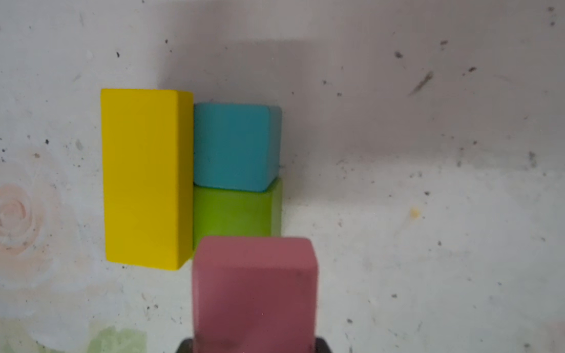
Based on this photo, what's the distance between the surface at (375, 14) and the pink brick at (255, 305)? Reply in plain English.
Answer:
From the surface at (375, 14) to the pink brick at (255, 305) it is 11.6 centimetres.
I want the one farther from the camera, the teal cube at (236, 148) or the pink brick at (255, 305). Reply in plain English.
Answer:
In this photo, of the teal cube at (236, 148) and the pink brick at (255, 305), the more distant one is the teal cube.
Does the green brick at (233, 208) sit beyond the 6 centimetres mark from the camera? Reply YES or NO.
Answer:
YES.
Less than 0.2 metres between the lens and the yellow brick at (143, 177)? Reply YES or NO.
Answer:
YES.
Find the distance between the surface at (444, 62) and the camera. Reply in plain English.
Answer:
Measured from the camera, the surface at (444, 62) is 14.0 centimetres away.
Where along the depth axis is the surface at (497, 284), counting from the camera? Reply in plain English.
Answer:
The surface at (497, 284) has a depth from the camera of 15.3 centimetres.
